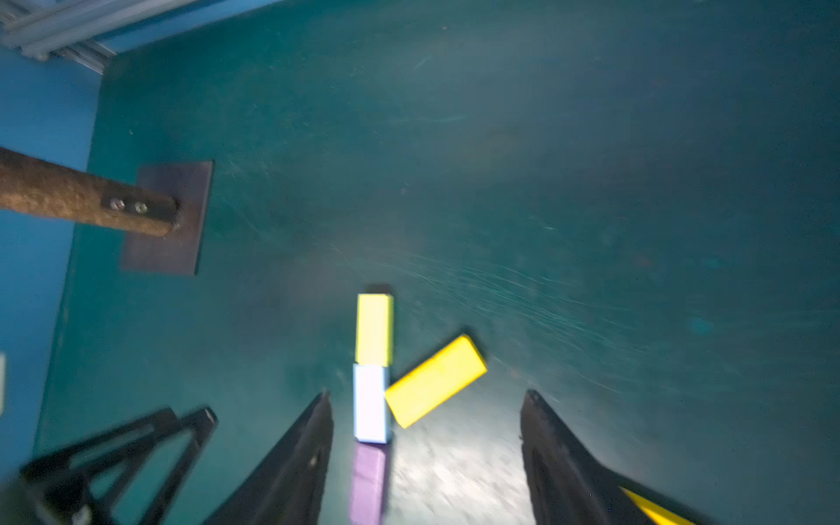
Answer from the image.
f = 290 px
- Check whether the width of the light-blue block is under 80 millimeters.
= Yes
